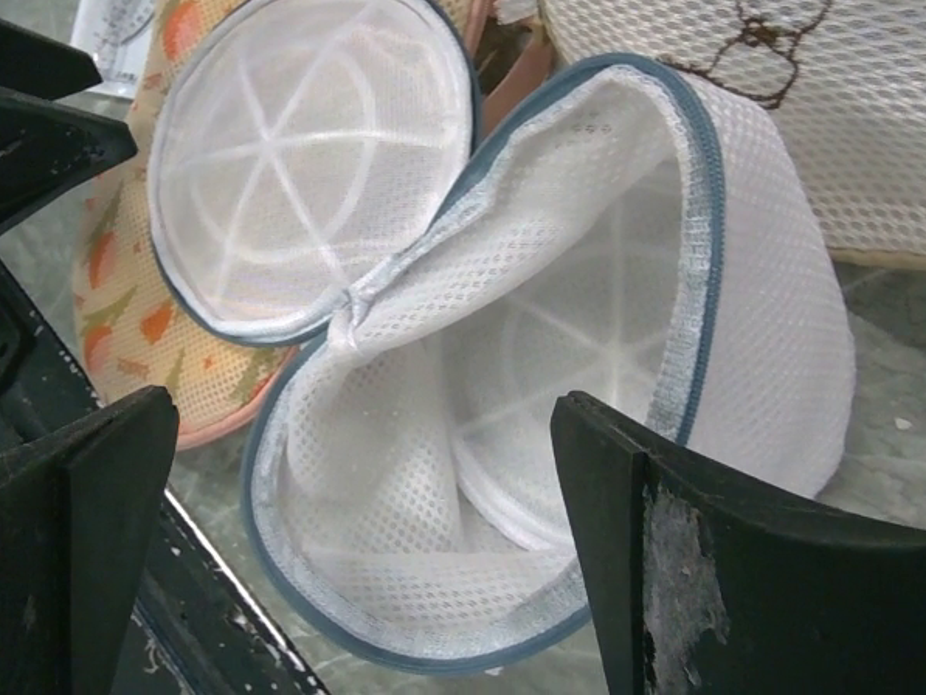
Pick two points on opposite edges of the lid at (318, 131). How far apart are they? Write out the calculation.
True size ≈ 16.0 cm
Edges: (163, 274), (444, 16)
Size in pixels = √((444 − 163)² + (274 − 16)²) = 381 px
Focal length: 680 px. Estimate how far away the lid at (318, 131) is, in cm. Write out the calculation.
Distance = focal length × true size ÷ size in pixels = 680 × 16.0 ÷ 381 = 28.6 cm
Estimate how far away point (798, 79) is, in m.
0.181
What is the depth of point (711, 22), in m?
0.184
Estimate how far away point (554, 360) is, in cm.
26.1
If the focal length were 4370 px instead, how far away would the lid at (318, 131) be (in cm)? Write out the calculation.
Distance = focal length × true size ÷ size in pixels = 4370 × 16.0 ÷ 381 = 183.5 cm
